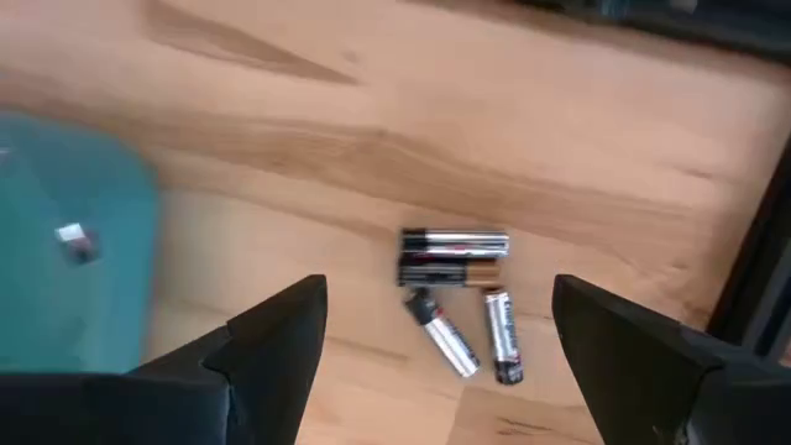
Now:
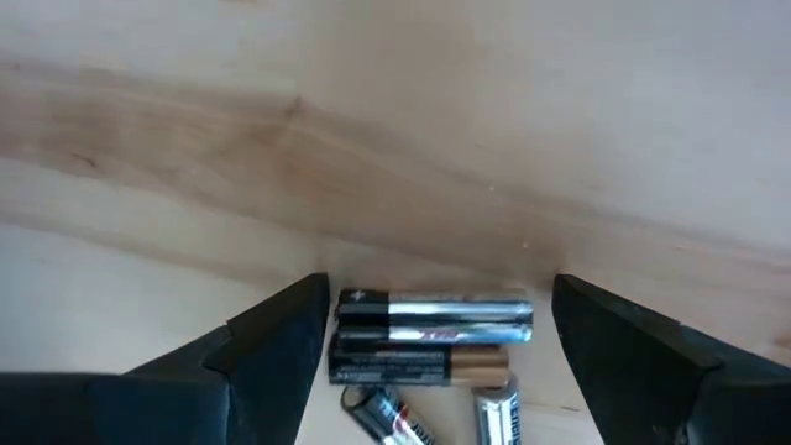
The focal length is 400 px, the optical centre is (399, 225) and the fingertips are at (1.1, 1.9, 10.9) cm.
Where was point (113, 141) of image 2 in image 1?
[291, 154]
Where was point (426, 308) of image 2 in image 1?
[447, 236]
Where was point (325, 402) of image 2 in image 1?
[392, 297]
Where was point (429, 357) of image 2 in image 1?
[452, 269]
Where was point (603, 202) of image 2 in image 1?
[547, 176]
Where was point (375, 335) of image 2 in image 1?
[419, 251]
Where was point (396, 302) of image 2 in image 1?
[433, 233]
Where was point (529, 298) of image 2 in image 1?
[506, 231]
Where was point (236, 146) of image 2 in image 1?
[352, 154]
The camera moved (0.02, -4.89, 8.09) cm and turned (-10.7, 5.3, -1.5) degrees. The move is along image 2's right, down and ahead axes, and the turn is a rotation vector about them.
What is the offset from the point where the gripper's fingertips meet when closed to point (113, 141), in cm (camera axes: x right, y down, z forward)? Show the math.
In image 1: (291, 154)
Lens distortion: small
Corrected for the turn = (291, 154) rotated by (10.7, -5.3, 1.5) degrees = (246, 66)
Shift in x = 246 - 113 = 133 px
Pixels from centre = 246 - 399 = -153 px
Depth = (focal length * move right - pixels from centre * move ahead) / shift = (400 * 0.02 - (-153) * 8.09) / 133 = (8 - (-1237.77)) / 133 = 1245.77 / 133 = 9.4 cm
Right of the camera = (x - centre x) * depth / focal length = (113 - 399) * 9.4 / 400 = -6.7 cm
Down from the camera = (y - centre y) * depth / focal length = (141 - 225) * 9.4 / 400 = -2.0 cm
From the fingertips = (right, down, depth) - fingertips = (-6.7, -2.0, 9.4) - (1.1, 1.9, 10.9) = (-7.8, -3.9, -1.5) cm
Between the fingers? no
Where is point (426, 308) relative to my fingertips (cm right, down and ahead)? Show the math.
In image 1: (447, 236)
Lens distortion: small
Corrected for the turn = (447, 236) rotated by (10.7, -5.3, 1.5) degrees = (411, 162)
Shift in y = 162 - 308 = -146 px
Pixels from centre = 162 - 225 = -63 px
Depth = (focal length * move down - pixels from centre * move ahead) / shift = (400 * (-4.89) - (-63) * 8.09) / (-146) = (-1956 - (-509.67)) / (-146) = -1446.33 / (-146) = 9.9 cm
Right of the camera = (x - centre x) * depth / focal length = (426 - 399) * 9.9 / 400 = 0.7 cm
Down from the camera = (y - centre y) * depth / focal length = (308 - 225) * 9.9 / 400 = 2.1 cm
From the fingertips = (right, down, depth) - fingertips = (0.7, 2.1, 9.9) - (1.1, 1.9, 10.9) = (-0.4, 0.2, -1.0) cm
Between the fingers? yes
